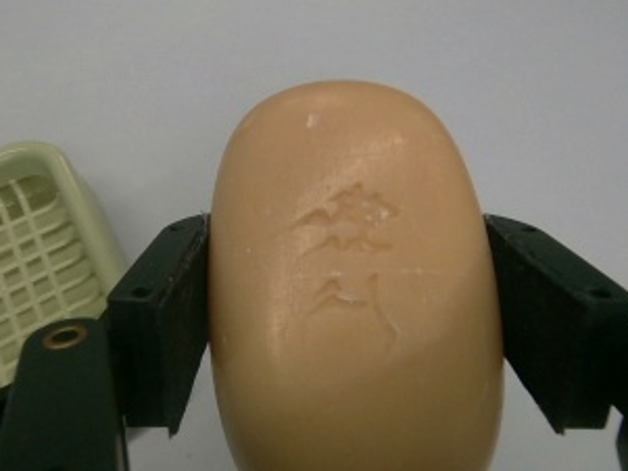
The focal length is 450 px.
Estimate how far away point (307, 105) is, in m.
0.09
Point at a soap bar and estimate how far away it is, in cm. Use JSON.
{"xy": [355, 324], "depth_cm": 7.3}
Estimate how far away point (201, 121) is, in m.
0.24
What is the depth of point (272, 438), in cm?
7.2
